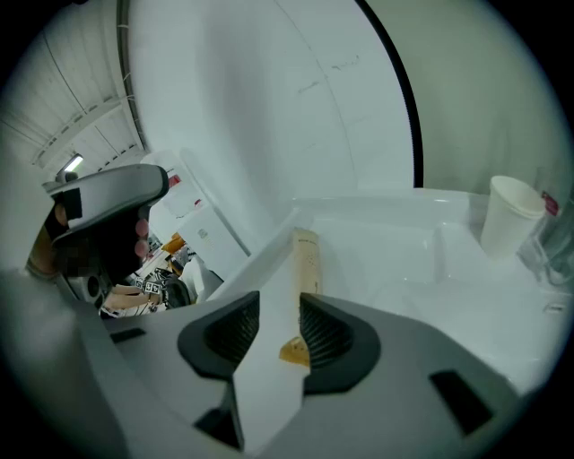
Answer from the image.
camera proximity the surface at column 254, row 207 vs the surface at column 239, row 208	the surface at column 254, row 207
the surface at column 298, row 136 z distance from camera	23.0 cm
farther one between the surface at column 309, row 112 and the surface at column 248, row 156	the surface at column 248, row 156
